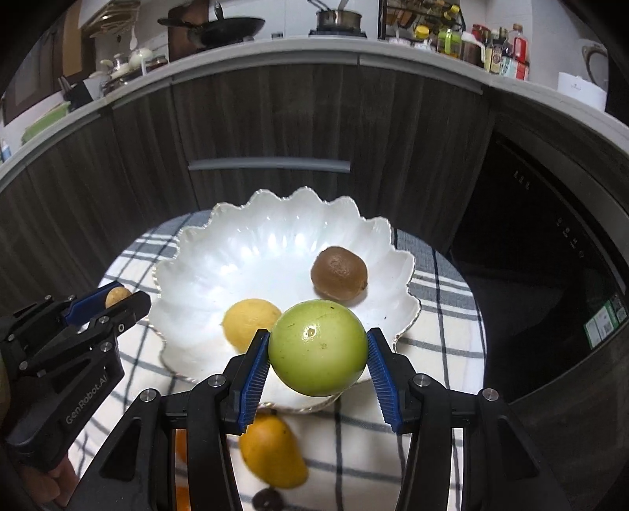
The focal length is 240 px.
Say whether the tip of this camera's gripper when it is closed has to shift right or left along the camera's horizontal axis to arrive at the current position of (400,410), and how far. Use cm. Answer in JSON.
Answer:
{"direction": "right", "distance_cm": 2.3}

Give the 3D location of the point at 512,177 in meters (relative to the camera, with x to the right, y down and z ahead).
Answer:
(0.456, -0.219, 0.400)

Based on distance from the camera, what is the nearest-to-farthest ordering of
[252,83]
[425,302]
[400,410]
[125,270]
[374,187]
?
[400,410], [425,302], [125,270], [252,83], [374,187]

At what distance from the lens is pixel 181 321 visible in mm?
227

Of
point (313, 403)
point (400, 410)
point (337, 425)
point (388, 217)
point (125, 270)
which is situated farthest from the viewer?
point (388, 217)

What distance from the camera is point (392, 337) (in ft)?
0.641

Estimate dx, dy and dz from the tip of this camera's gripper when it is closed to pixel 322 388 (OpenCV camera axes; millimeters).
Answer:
(1, 11, -39)

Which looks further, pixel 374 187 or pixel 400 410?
pixel 374 187

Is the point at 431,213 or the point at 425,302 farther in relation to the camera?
the point at 431,213

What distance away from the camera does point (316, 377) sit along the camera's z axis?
3.46 inches

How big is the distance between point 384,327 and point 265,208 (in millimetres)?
218

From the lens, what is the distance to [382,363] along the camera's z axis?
82mm

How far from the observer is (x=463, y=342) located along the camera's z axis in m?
0.243

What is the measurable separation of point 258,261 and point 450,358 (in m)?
0.268

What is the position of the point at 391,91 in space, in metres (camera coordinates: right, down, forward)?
(0.192, -0.468, 0.485)

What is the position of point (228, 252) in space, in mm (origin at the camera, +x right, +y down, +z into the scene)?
(-118, -25, 307)

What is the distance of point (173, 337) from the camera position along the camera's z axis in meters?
0.199

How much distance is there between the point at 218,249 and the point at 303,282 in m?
0.120

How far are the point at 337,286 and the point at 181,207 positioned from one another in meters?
0.902

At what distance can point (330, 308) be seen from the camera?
10.2 centimetres

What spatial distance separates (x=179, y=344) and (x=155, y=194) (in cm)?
93.7

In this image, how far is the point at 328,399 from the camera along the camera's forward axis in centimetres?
15.0

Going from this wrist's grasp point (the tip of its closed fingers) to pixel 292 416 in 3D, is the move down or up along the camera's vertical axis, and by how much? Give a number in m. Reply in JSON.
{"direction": "down", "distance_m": 0.099}

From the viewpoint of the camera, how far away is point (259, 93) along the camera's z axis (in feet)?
1.749

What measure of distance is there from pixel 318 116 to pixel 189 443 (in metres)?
0.711

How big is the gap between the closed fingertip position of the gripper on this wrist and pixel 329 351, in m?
0.040

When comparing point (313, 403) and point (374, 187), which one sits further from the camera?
point (374, 187)
